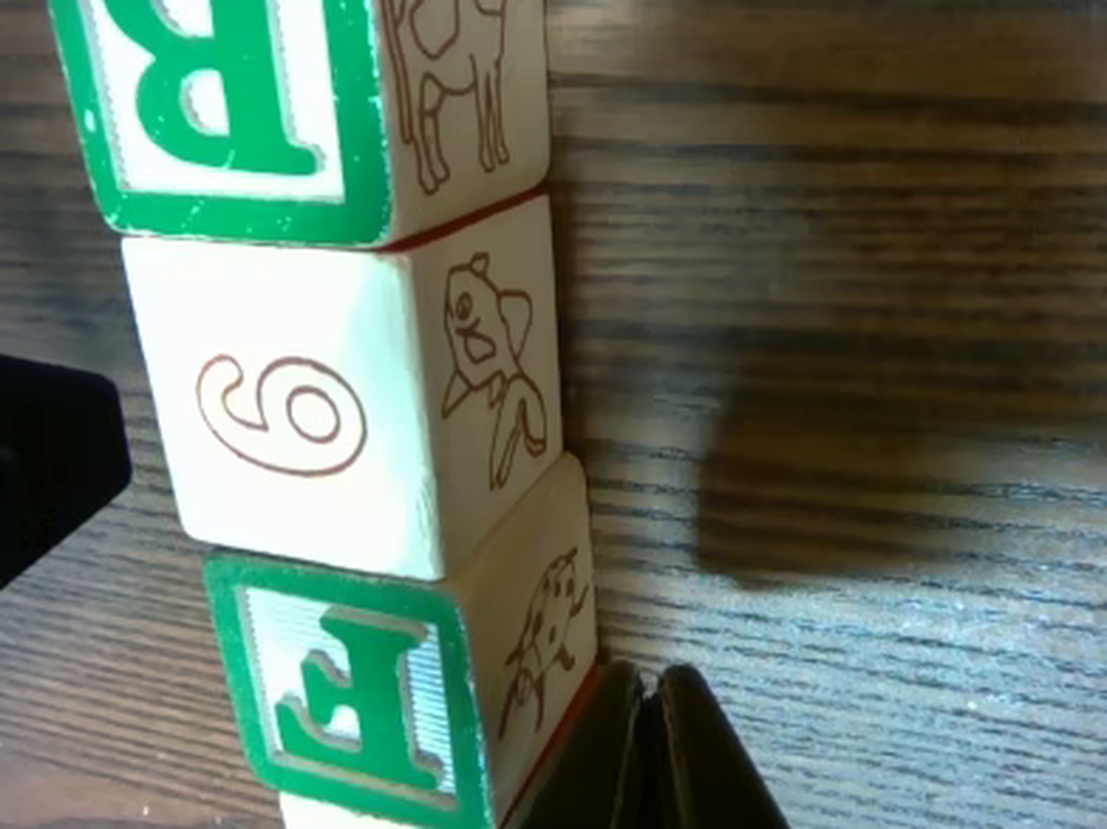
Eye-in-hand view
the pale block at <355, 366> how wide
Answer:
3.9 cm
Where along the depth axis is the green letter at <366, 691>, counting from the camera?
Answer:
8.8 cm
